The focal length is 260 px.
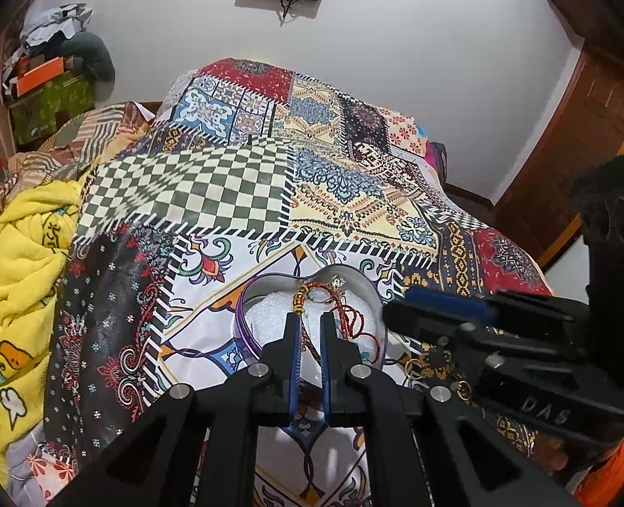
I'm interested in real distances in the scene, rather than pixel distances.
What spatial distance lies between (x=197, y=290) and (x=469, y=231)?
1.105 ft

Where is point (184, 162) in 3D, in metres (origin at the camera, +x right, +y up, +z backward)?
(-0.146, 0.104, -0.255)

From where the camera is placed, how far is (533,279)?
0.930 ft

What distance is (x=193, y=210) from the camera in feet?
0.683

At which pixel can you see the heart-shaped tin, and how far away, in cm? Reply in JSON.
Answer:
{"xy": [245, 296], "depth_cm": 15.2}

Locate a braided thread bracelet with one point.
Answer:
(298, 303)

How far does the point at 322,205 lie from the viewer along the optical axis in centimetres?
24.5

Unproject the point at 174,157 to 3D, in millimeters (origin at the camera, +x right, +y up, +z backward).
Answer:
(-162, 114, -258)

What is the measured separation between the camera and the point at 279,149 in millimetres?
301

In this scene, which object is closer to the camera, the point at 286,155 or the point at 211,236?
the point at 211,236

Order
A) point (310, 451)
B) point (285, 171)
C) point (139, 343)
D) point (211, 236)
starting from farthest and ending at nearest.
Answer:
point (285, 171) > point (211, 236) > point (139, 343) > point (310, 451)

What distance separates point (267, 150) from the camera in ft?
0.943

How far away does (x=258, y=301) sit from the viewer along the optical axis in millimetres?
162

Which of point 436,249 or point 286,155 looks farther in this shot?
point 286,155

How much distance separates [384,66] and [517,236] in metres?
1.550

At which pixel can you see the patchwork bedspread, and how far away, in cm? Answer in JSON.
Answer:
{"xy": [212, 196], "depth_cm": 21.8}

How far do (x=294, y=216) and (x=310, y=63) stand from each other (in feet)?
4.229

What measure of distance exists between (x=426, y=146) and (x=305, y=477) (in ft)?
2.820

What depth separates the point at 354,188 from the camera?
28.0 centimetres

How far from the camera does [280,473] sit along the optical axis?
10.5 cm
